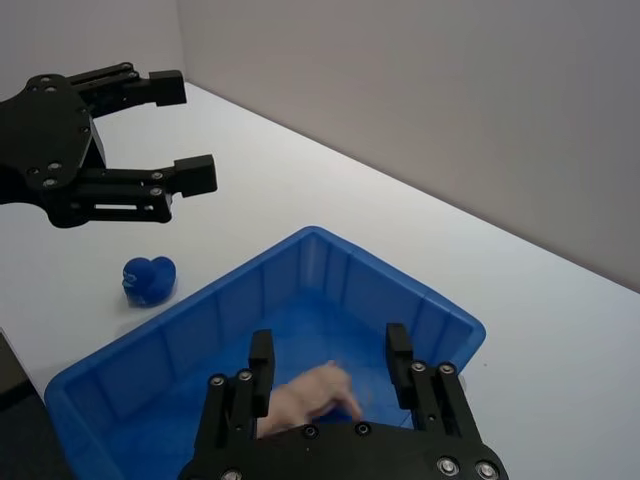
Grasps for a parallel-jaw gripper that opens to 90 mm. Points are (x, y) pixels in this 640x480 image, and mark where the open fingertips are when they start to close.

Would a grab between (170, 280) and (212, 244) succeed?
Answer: No

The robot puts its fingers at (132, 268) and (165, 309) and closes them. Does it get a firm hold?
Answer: Yes

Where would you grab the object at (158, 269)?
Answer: [[129, 305], [177, 262]]

